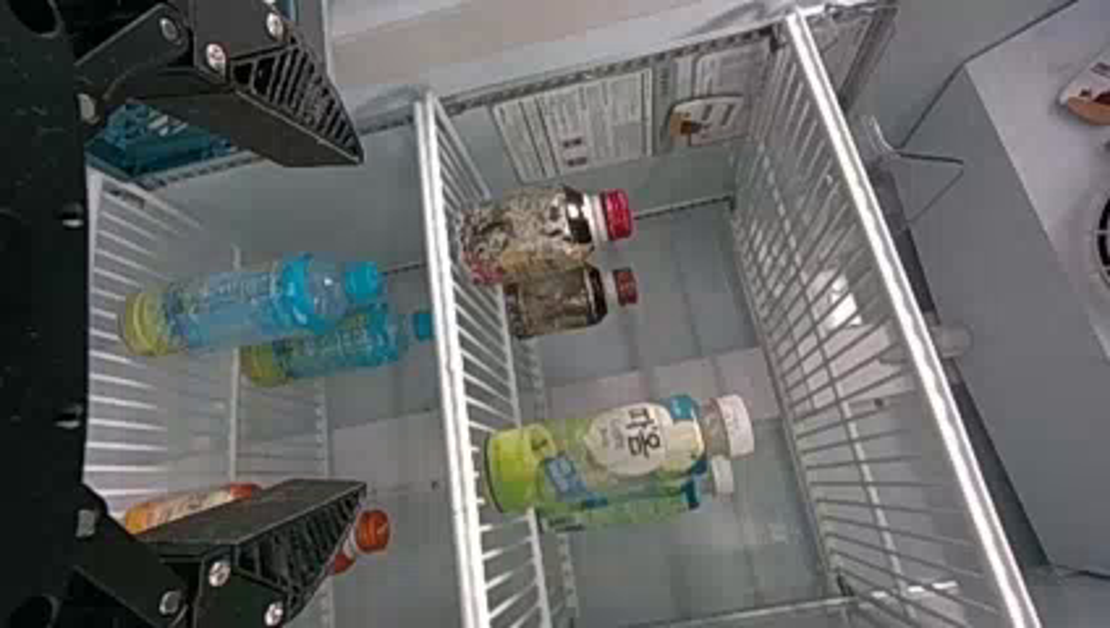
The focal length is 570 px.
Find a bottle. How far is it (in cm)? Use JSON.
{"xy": [278, 299], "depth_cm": 43.2}
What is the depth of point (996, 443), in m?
0.591
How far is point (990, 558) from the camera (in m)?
0.292
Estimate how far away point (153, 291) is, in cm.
45.3
